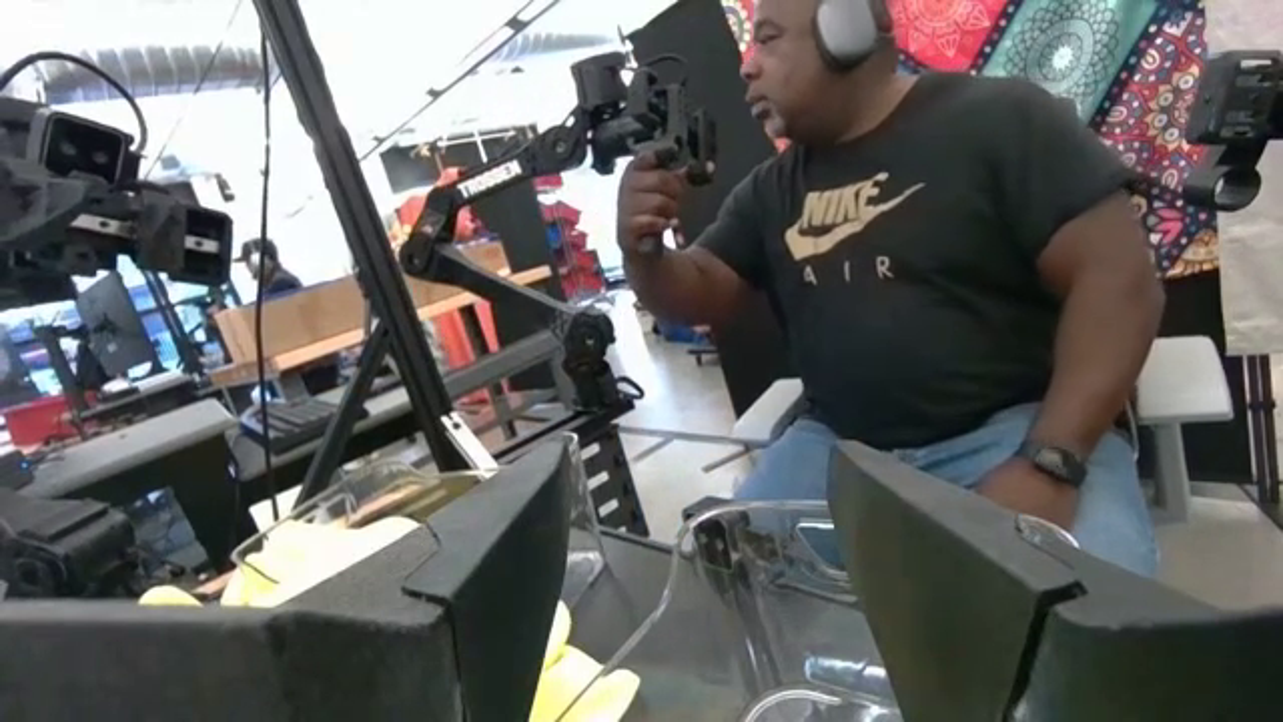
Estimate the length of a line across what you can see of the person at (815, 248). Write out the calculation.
Actual size ≈ 51.3 cm
Edge pixels: (618, 211), (1160, 315)
Size in the image = sqrt((1160 - 618)^2 + (315 - 211)^2) = 552 px
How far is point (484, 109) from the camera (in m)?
3.959
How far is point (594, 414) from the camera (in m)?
0.923
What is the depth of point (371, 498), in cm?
55.0
